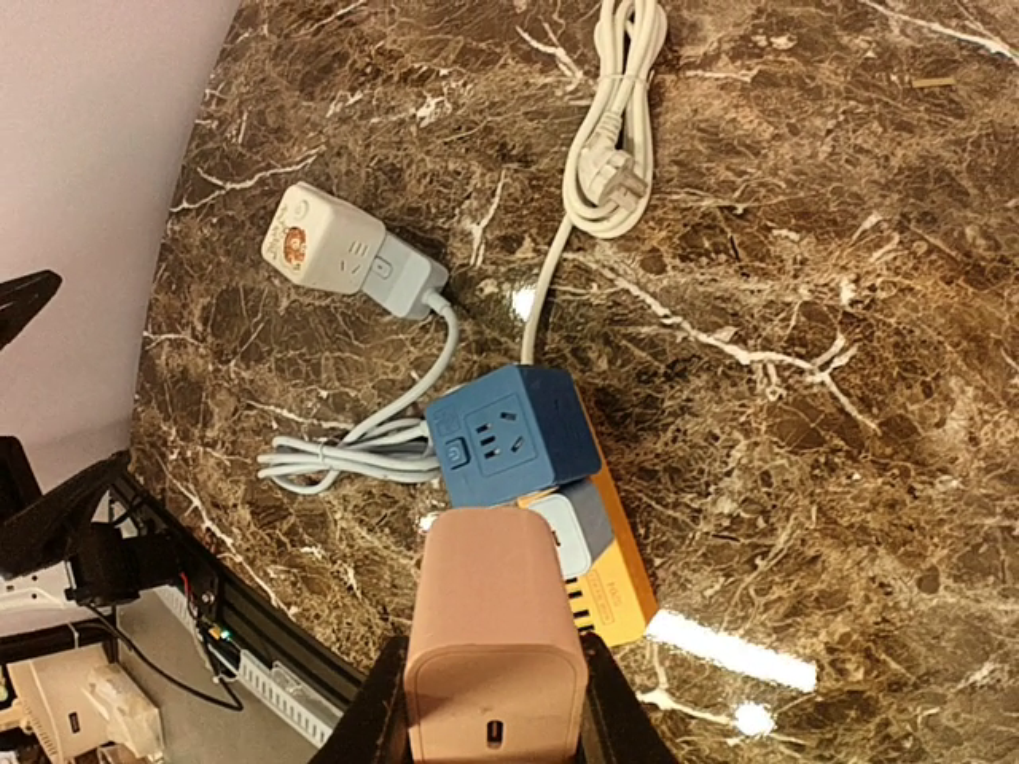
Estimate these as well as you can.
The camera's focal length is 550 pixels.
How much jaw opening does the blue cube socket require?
3 inches
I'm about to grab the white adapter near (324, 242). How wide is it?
2 inches
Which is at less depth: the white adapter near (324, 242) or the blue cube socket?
the blue cube socket
